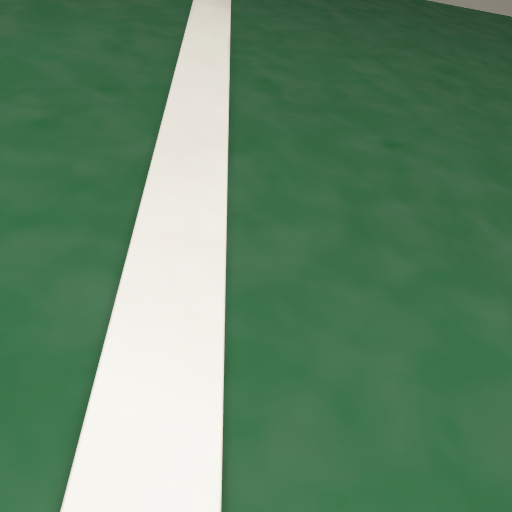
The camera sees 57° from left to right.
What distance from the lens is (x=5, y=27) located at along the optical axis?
0.525 meters

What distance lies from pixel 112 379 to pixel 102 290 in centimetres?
6.1

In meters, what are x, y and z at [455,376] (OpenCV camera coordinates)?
(0.109, 0.066, 0.258)

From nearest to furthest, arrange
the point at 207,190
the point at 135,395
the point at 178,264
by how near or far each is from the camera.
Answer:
the point at 135,395 → the point at 178,264 → the point at 207,190

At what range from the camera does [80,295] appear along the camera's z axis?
0.839ft

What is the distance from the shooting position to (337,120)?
489 mm

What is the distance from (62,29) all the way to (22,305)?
43.5cm

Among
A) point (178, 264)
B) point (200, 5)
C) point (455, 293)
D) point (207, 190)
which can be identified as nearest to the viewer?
point (178, 264)

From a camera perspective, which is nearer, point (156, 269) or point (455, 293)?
point (156, 269)

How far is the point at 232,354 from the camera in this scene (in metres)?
0.243

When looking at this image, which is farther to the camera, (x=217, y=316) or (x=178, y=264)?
(x=178, y=264)

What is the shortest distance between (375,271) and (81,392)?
0.639 feet

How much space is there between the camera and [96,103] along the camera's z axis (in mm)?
426

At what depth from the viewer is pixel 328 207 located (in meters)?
0.363

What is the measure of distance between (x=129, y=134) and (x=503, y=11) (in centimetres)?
202.0

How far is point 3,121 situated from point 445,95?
512mm

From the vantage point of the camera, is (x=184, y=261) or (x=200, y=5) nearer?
(x=184, y=261)

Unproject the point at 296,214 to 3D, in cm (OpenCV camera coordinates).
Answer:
(3.0, -3.1, 34.8)

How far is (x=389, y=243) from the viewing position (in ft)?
1.118

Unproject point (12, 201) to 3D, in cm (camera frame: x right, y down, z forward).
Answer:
(-15.7, -3.5, 30.5)

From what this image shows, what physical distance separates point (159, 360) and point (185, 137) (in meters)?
0.228

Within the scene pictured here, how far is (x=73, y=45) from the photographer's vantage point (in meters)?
0.520

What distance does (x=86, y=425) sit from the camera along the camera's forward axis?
0.198 m
